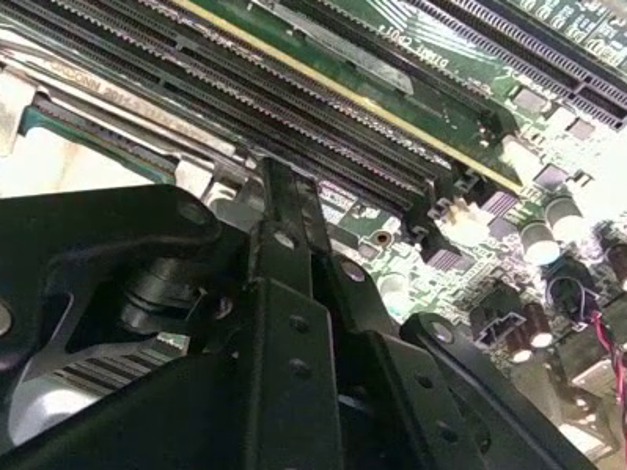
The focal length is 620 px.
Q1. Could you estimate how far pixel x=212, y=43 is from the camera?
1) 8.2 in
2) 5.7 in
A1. 2

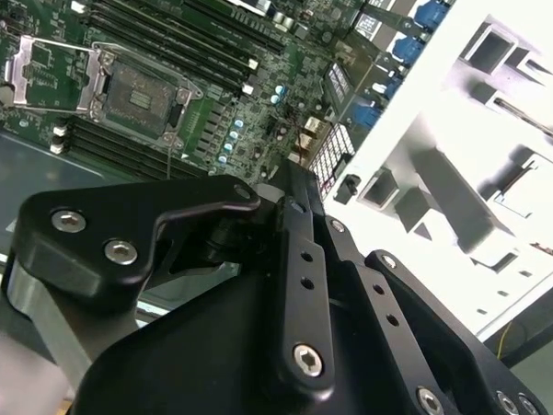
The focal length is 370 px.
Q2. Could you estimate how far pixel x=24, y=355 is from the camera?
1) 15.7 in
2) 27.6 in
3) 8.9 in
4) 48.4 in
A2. 1

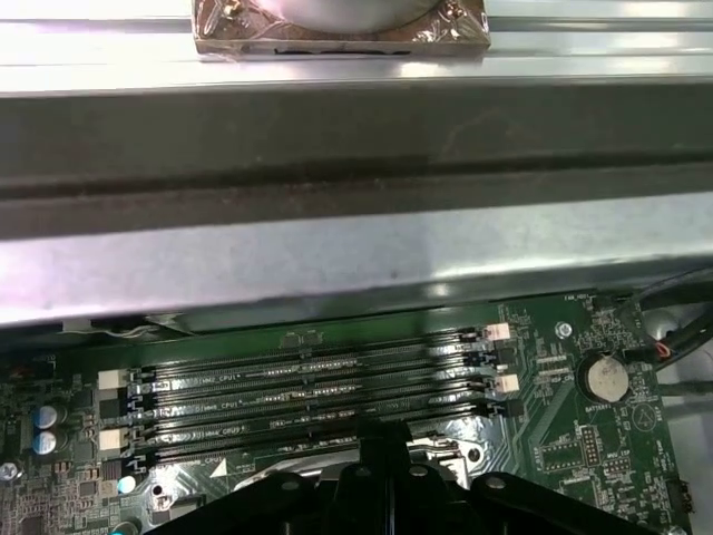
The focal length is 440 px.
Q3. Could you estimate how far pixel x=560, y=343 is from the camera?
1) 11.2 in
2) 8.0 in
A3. 2

